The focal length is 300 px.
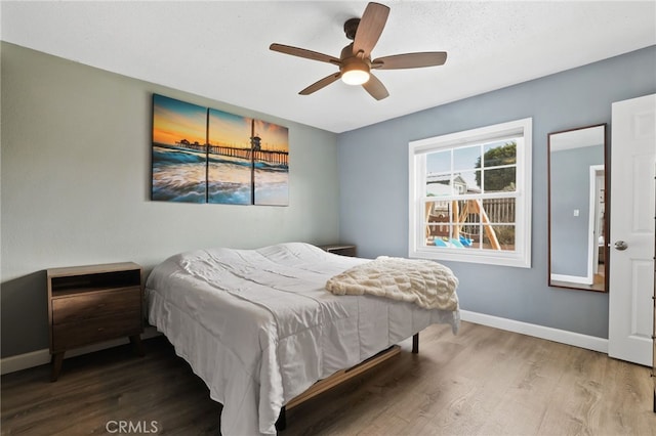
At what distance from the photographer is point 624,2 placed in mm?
1909

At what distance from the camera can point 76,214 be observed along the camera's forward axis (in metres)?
2.56

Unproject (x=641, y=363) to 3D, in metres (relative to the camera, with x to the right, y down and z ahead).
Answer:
(2.43, 1.14, 2.31)

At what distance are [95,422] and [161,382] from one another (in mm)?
435

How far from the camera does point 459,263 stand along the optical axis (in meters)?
3.50

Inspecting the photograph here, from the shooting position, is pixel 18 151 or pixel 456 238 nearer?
pixel 18 151

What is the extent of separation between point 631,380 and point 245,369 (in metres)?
2.69

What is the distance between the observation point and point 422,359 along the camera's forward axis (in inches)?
96.7

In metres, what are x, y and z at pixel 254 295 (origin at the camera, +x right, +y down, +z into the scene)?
(-0.44, 0.47, 1.79)

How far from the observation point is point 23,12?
77.8 inches

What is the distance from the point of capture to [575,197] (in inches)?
108

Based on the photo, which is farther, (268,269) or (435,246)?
(435,246)

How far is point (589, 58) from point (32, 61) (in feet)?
15.2

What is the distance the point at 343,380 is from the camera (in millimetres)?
1930

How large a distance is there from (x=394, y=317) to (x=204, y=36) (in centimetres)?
248

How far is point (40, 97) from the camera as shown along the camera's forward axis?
95.1 inches

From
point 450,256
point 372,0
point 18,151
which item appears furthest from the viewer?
point 450,256

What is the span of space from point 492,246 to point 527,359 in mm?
1264

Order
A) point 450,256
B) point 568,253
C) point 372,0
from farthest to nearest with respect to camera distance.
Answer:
point 450,256
point 568,253
point 372,0

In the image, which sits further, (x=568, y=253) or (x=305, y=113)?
(x=305, y=113)

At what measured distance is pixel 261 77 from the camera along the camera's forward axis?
284 cm

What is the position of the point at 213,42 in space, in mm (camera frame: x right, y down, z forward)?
(-883, -1359, 2299)

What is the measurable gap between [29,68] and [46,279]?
170cm
